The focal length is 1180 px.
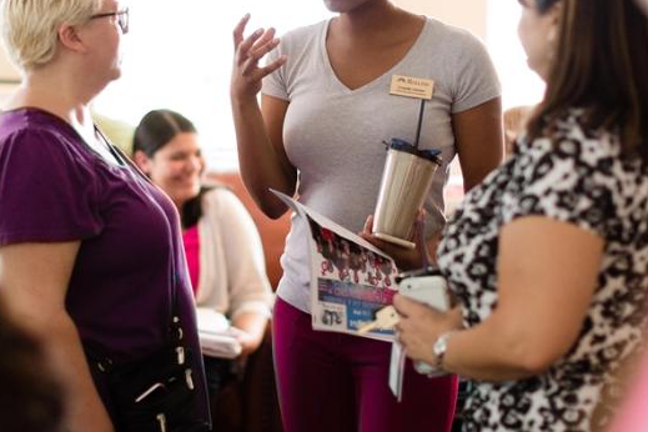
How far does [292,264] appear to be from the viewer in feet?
7.16

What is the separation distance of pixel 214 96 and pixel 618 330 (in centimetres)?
409

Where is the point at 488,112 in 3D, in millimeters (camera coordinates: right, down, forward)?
(306, -192, 2192)

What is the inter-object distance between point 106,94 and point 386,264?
3.52m

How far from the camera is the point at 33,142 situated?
175cm

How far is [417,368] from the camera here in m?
1.67

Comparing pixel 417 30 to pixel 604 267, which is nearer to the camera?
pixel 604 267

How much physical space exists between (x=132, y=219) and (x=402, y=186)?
0.45 meters

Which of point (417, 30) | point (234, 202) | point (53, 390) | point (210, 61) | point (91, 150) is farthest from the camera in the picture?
point (210, 61)

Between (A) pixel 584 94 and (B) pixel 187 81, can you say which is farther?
(B) pixel 187 81

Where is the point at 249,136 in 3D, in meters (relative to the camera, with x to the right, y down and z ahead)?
(-0.14, -0.15, 2.25)

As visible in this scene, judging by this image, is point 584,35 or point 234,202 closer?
point 584,35

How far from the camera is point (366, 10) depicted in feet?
7.43

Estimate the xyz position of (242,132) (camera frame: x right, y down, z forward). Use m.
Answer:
(-0.16, -0.16, 2.25)

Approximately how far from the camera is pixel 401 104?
2.17 m

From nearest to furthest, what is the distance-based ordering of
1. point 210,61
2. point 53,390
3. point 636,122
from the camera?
1. point 53,390
2. point 636,122
3. point 210,61

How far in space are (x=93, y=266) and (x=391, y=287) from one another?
1.76 ft

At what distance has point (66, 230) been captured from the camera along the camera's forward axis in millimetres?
1736

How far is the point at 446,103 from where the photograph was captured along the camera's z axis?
7.18 feet

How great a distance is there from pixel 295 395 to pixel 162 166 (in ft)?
5.42

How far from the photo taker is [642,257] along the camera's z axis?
1.45 meters

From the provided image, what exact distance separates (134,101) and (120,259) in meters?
3.64

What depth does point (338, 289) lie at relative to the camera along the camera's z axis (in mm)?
2055
